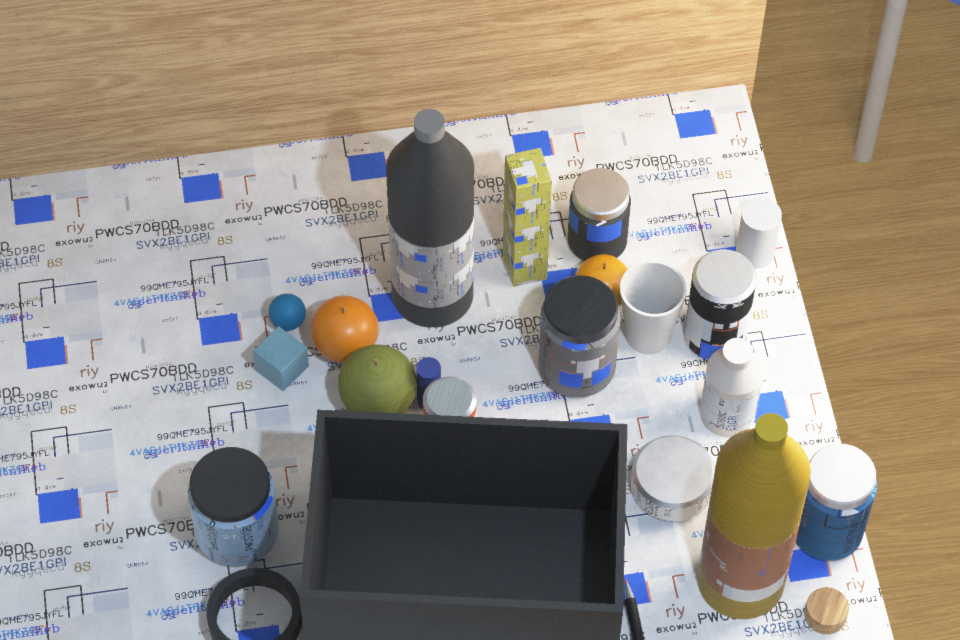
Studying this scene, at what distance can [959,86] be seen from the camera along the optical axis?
396.4 cm

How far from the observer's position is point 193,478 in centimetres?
255.7

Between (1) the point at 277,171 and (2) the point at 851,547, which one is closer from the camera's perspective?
(2) the point at 851,547

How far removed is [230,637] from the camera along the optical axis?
101.75 inches

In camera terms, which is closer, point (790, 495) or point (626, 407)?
point (790, 495)

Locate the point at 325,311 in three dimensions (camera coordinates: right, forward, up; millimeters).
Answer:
(-160, 2713, 9)

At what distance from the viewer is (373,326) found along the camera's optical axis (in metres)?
2.72

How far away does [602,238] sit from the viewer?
2770mm

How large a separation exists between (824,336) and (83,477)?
1.39 metres

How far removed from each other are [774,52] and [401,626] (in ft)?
5.78

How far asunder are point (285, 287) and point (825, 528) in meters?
0.64

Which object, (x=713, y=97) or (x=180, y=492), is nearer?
(x=180, y=492)

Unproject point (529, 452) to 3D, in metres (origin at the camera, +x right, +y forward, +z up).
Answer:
(0.049, 2.561, -0.130)

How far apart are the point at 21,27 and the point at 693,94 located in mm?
761

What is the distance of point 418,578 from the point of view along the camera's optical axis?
2616 mm

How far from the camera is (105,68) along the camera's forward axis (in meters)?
2.74

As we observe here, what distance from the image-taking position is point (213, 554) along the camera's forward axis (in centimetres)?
260.9
